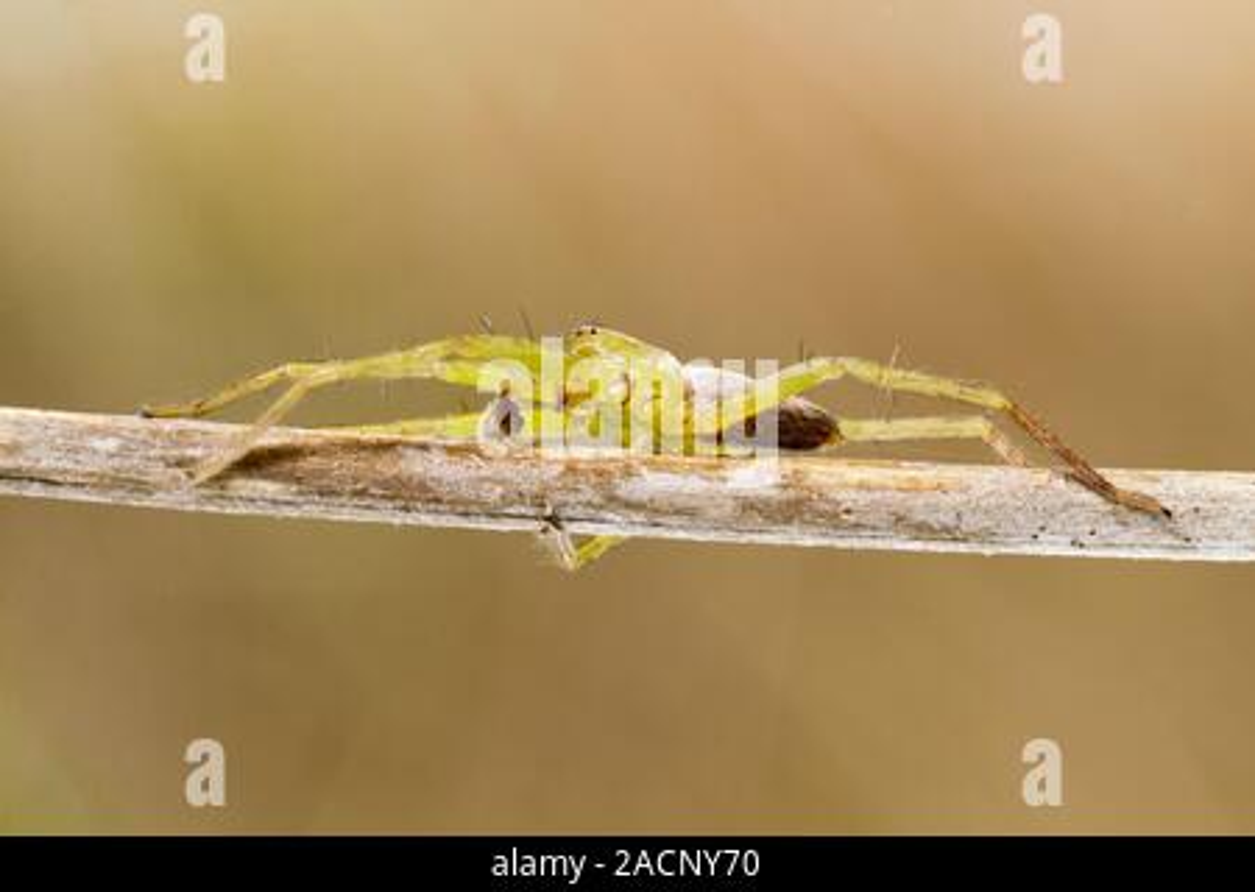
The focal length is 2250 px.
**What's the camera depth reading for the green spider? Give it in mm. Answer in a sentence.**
I'd say 58 mm.

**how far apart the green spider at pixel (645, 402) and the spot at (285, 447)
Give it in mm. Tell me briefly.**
9 mm

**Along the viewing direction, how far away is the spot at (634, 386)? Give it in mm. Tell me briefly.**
Close to 57 mm.

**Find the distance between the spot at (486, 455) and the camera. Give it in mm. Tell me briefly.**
Roughly 55 mm from the viewpoint.

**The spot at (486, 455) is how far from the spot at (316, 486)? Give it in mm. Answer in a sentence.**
The distance is about 4 mm.

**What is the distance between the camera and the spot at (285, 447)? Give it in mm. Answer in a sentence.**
Its depth is about 55 mm.

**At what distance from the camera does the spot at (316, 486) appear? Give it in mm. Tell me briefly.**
About 54 mm.

